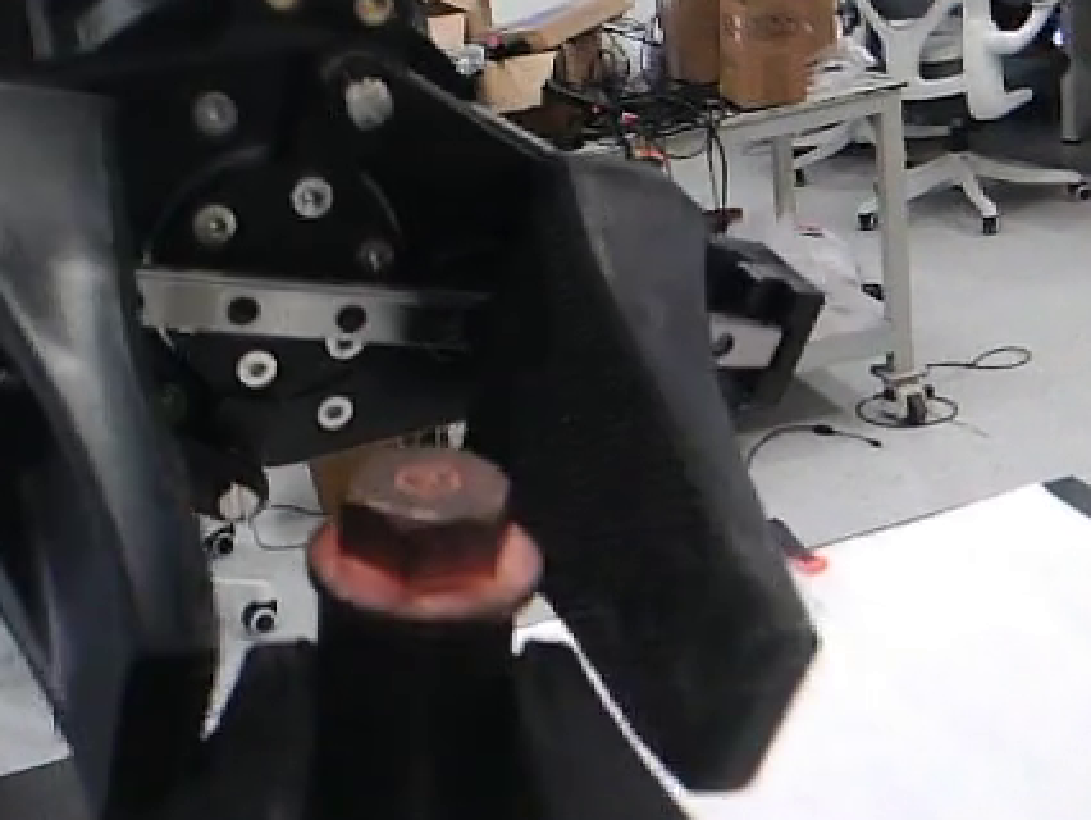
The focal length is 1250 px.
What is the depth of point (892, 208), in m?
2.451
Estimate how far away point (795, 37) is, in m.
2.394
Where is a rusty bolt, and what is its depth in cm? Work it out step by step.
Position in the image: (426, 511)
Endpoints: (341, 516), (508, 516)
Size in pixels = 508 - 341 = 167 px
True size ~ 1.3 cm
Distance = focal length * true size / size in pixels = 1250 * 1.3 / 167 = 9.7 cm
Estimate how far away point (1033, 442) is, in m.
2.324
